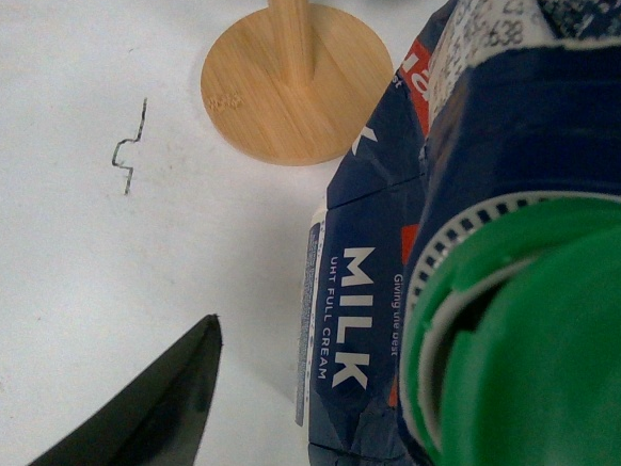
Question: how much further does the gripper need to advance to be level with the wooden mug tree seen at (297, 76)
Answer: Looks like 20.0 centimeters.

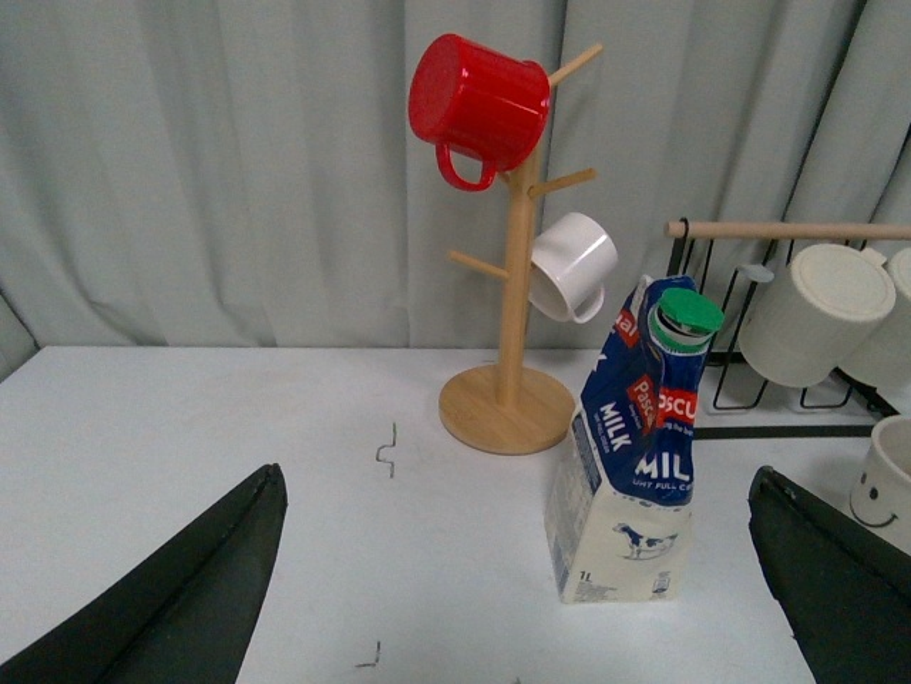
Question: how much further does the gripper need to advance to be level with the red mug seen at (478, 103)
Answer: Looks like 29.8 centimeters.

